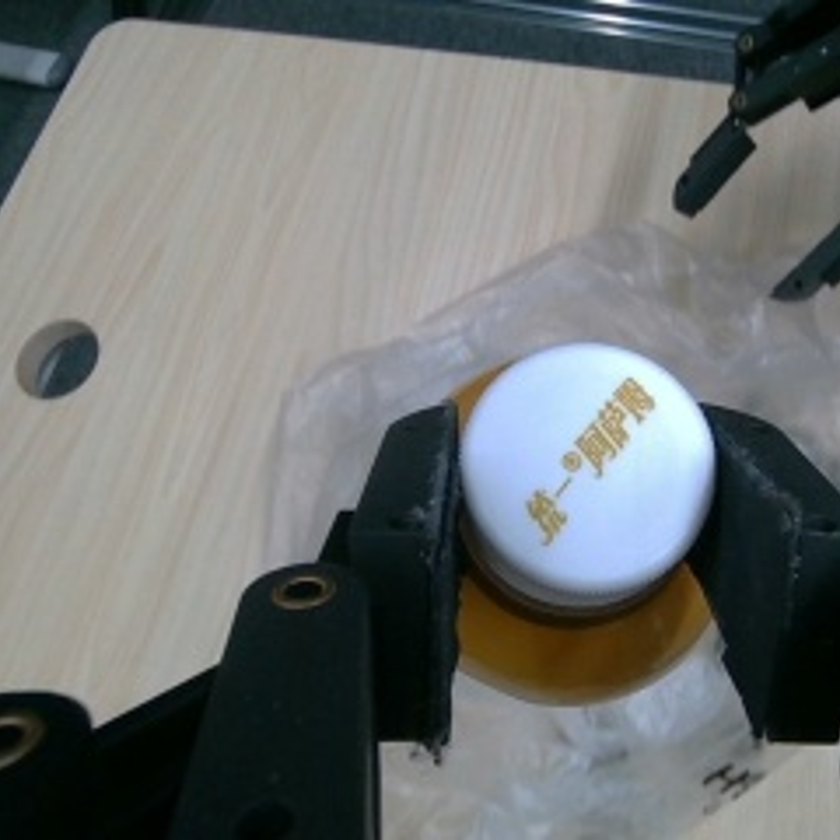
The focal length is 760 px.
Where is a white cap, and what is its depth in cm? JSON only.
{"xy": [586, 446], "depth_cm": 9.1}
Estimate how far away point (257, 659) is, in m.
0.060
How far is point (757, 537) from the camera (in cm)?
8.2
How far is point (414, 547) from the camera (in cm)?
7.3
